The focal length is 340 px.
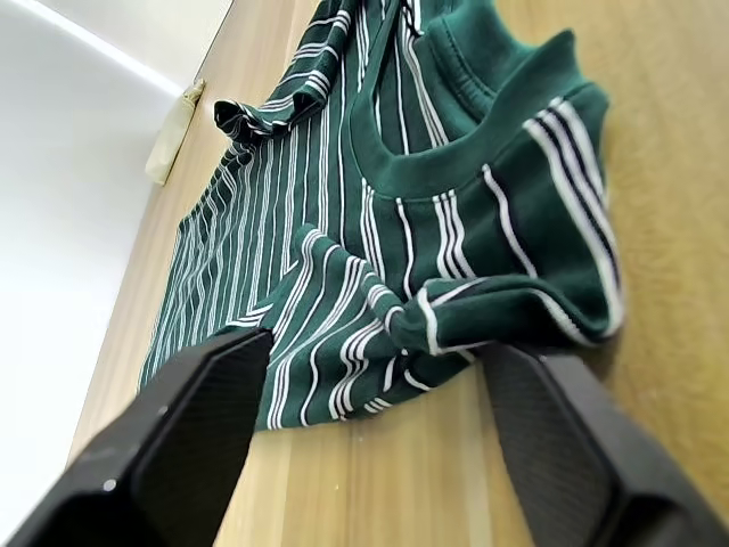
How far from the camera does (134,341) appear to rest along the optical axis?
0.485 m

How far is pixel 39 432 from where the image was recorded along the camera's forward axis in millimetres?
556

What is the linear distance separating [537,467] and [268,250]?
225 millimetres

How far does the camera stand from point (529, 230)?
0.101m

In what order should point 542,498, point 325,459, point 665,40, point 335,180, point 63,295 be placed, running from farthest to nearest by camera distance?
1. point 63,295
2. point 335,180
3. point 325,459
4. point 665,40
5. point 542,498

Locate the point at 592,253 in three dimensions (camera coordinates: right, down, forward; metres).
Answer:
(0.060, -0.011, 0.092)

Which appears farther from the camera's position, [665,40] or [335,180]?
[335,180]

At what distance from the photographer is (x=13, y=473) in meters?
0.515

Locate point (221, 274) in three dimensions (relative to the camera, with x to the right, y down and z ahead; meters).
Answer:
(-0.134, -0.019, 0.314)

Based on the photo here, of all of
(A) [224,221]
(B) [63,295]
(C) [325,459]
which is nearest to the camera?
(C) [325,459]

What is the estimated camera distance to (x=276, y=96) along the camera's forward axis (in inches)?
11.78

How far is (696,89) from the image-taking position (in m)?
0.092

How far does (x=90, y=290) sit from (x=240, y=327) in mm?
646

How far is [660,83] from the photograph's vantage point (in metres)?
0.099

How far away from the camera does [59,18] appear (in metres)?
0.783

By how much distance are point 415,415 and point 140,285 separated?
59.6cm

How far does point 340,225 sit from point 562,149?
109mm

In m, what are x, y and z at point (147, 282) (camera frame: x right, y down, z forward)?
(-0.348, -0.019, 0.544)

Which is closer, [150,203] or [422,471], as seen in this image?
[422,471]

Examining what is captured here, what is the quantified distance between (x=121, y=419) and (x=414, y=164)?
12.8cm

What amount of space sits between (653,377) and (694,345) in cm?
1.1

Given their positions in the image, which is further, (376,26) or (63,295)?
(63,295)

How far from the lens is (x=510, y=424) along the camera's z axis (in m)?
0.079
